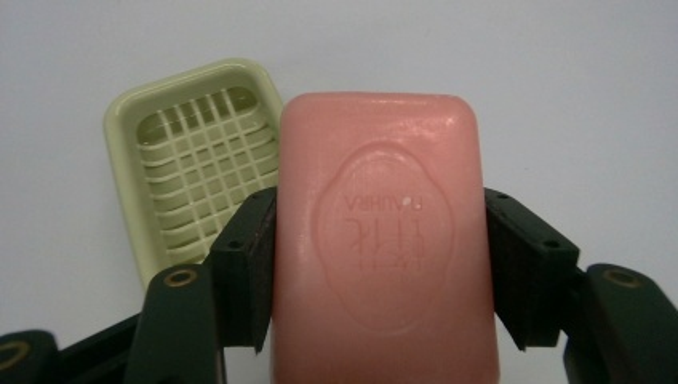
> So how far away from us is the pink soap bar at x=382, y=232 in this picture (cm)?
7.8
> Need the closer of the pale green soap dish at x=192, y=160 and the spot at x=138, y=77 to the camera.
pale green soap dish at x=192, y=160
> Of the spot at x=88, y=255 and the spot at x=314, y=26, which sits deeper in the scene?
spot at x=314, y=26
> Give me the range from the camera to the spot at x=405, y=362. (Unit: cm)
7.4
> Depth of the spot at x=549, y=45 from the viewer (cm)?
23.8
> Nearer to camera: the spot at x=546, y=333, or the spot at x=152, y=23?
spot at x=546, y=333
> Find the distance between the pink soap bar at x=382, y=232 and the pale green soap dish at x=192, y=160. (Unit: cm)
13.2
